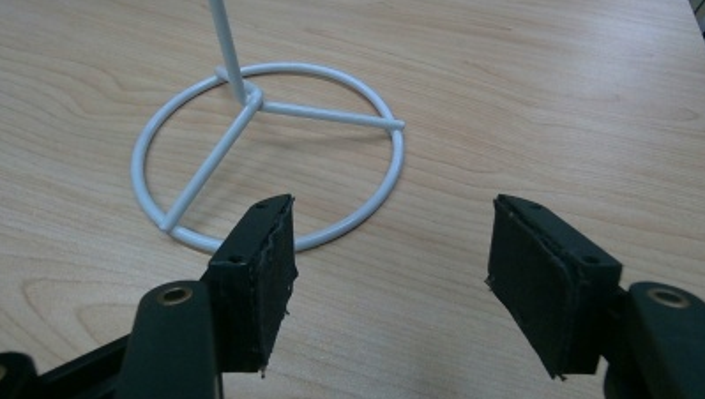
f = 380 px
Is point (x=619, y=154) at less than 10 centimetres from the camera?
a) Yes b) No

b)

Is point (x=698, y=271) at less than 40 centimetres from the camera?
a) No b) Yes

b)

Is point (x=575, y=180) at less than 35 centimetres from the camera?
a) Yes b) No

a)

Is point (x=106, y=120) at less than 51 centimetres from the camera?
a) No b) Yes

b)

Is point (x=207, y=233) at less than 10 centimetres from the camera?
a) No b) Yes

a)

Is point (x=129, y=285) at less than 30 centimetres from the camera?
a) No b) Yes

b)

